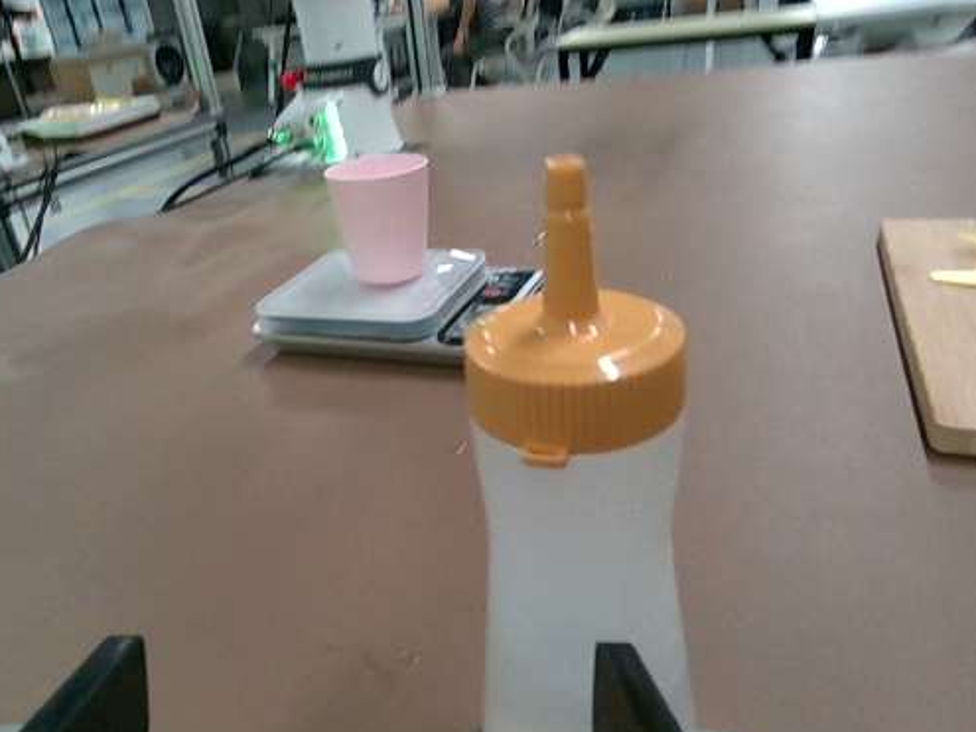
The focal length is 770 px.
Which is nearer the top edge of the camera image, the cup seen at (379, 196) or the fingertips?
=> The cup seen at (379, 196) is closer to the top edge than the fingertips.
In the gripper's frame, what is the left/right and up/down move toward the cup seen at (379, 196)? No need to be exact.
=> To line the gripper up with the cup seen at (379, 196) in its own frame, it should move 2 centimetres left and 14 centimetres up.
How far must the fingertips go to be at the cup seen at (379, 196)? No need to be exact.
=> roughly 41 centimetres
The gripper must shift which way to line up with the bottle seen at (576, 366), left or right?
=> Right for the bottle seen at (576, 366).
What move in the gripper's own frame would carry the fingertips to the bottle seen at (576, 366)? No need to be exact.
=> The gripper should go 4 centimetres right, 6 centimetres up and 1 centimetre forward.
